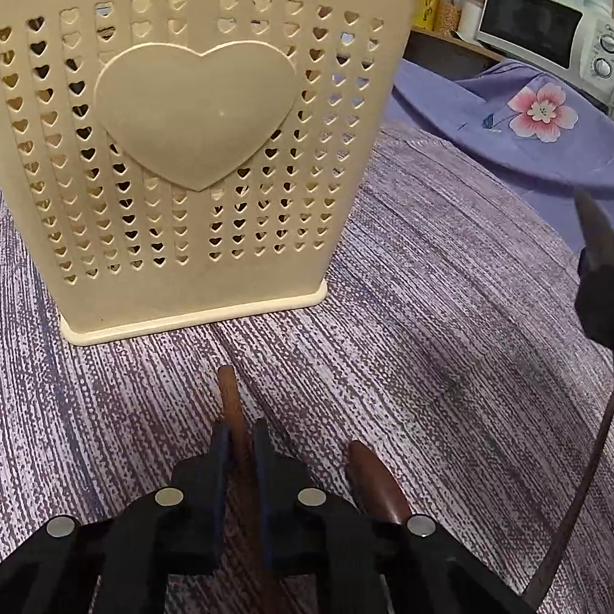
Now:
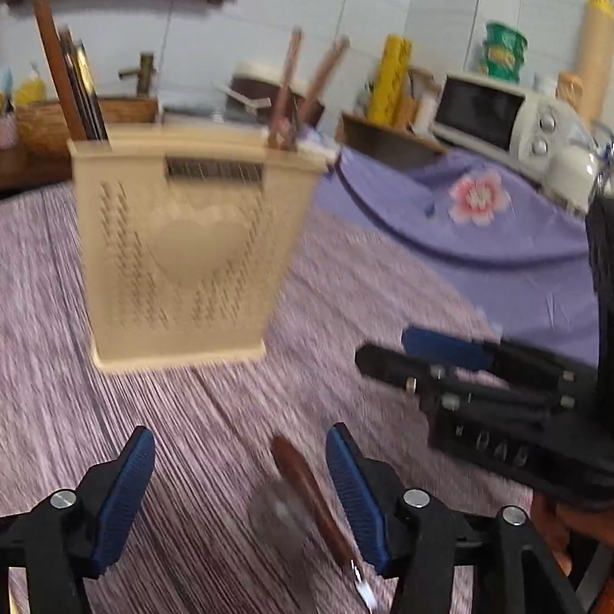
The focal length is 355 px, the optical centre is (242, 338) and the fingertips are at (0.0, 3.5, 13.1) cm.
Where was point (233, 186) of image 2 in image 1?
out of view
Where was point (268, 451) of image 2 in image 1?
[339, 468]
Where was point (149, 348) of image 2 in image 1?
[141, 300]
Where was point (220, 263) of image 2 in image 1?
[248, 139]
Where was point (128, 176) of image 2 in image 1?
out of view
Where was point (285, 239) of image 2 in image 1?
[373, 94]
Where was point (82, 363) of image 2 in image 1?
[47, 334]
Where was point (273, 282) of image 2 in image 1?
[352, 172]
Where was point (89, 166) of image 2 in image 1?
out of view
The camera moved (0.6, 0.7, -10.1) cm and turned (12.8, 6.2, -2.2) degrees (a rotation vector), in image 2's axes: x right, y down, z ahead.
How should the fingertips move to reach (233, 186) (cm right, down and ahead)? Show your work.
Same point in image 1: out of view, so can't triangulate
Estimated depth ≈ 17.7 cm
Right of the camera ≈ -0.5 cm
Down from the camera ≈ -8.1 cm
From the fingertips = (right, down, depth) - fingertips = (-0.5, -8.1, 17.7) - (0.0, 3.5, 13.1) = (-0.5, -11.6, 4.6) cm
If I closed now, would that point be between the fingertips? no
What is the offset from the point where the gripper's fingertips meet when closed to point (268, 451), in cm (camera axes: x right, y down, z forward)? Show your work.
Same point in image 1: (339, 468)
Lens distortion: noticeable, but triangulation still works here
Without the rotation = (339, 468) rotated by (-12.8, -6.2, 2.2) degrees = (300, 567)
Parallax in y = 567 - 451 = 116 px
Pixels from centre = 567 - 338 = 229 px
Depth = (focal length · move down - pixels from centre · move ahead) / parallax = (355 · 0.7 - 229 · (-10.1)) / 116 = (248.5 - (-2312.9)) / 116 = 2561.4 / 116 = 22.1 cm
Right of the camera ≈ 1.7 cm
Down from the camera ≈ 7.3 cm
From the fingertips = (right, down, depth) - fingertips = (1.7, 7.3, 22.1) - (0.0, 3.5, 13.1) = (1.7, 3.8, 9.0) cm
If I closed now, would that point be between the fingertips? no
